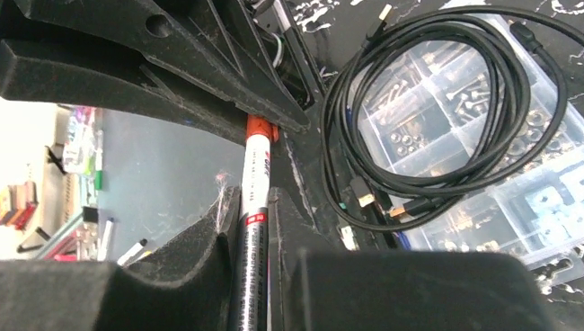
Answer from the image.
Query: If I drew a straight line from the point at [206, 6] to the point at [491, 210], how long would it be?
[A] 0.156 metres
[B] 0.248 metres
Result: [B] 0.248 metres
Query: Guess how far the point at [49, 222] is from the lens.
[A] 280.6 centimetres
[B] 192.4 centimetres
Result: [B] 192.4 centimetres
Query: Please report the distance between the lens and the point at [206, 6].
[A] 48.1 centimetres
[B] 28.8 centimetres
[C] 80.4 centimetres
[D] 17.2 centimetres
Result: [D] 17.2 centimetres
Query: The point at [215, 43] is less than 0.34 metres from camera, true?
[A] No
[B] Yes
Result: [B] Yes
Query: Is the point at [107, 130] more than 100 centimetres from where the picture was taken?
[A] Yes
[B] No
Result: [B] No
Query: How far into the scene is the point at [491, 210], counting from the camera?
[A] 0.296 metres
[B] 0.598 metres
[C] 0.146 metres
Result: [A] 0.296 metres
